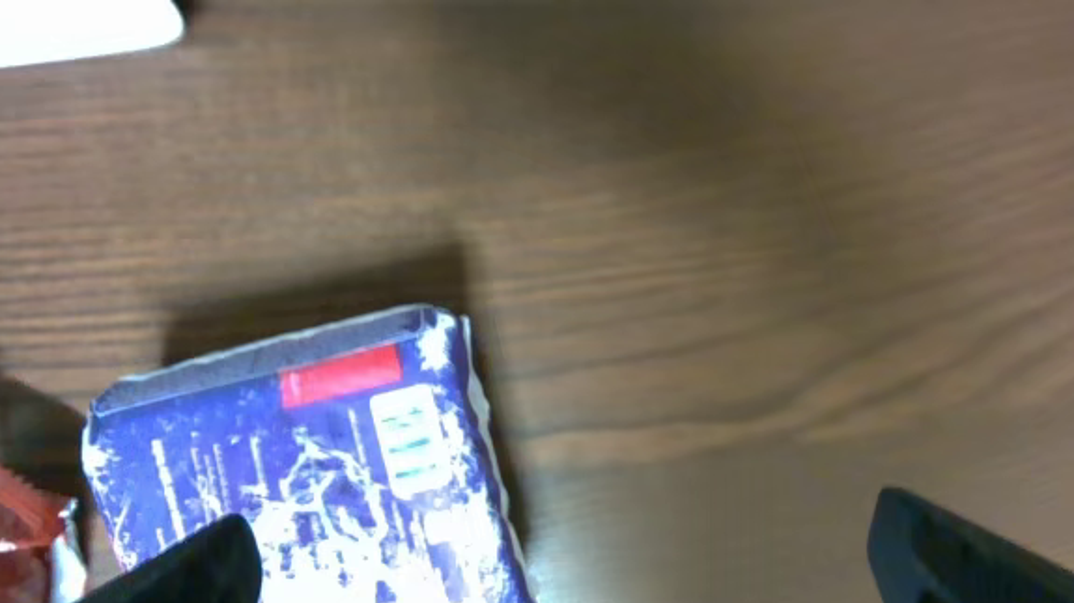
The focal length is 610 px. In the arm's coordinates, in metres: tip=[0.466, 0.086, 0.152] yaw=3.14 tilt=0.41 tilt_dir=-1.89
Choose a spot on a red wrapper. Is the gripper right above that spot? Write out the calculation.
Red wrapper: at (19, 566)
Spot straight below the gripper: (498, 399)
Error right in the picture ~ -0.174 m
Error up in the picture ~ -0.054 m
Picture right, in the arm's axes = (cos(yaw), sin(yaw)) = (cos(3.14), sin(3.14)) = (-1.000, 0.002)
Picture up, in the arm's axes = (-sin(yaw), cos(yaw)) = (-0.002, -1.000)
Move = error right * picture right + error up * picture up = -0.174 * (-1.000, 0.002) + (-0.054) * (-0.002, -1.000) = (0.174, 0.054) m
Target = tip + move = (0.466, 0.086) + (0.174, 0.054) = (0.640, 0.140) m
Distance to move = sqrt(0.174**2 + 0.054**2) = 0.182 m
Lined up (within 0.02 m)? 0.182 >= 0.02, so no
